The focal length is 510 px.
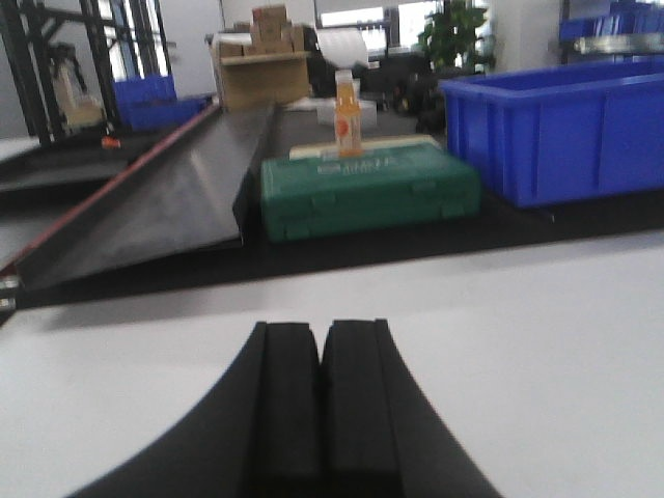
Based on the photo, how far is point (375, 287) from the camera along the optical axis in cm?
70.8

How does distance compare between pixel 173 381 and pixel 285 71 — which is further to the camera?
pixel 285 71

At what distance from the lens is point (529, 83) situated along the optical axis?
3.522 feet

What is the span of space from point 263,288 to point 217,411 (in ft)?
2.179

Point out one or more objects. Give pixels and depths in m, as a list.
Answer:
- white table (541, 342): 0.545 m

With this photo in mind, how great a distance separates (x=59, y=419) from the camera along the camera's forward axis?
508 millimetres

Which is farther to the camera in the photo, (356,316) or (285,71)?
(285,71)

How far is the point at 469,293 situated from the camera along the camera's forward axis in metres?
0.665

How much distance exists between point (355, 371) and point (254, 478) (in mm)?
30

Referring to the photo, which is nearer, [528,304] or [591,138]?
[528,304]

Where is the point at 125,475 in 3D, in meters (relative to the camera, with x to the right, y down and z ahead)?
(-0.025, 0.032, 0.066)

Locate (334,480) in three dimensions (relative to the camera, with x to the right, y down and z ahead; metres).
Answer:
(0.002, 0.036, 0.073)

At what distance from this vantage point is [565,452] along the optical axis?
1.325 feet

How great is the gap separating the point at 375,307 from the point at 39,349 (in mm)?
424

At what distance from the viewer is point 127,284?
774 mm

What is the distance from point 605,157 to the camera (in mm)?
799

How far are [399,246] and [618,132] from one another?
376mm

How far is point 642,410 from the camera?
1.432 feet
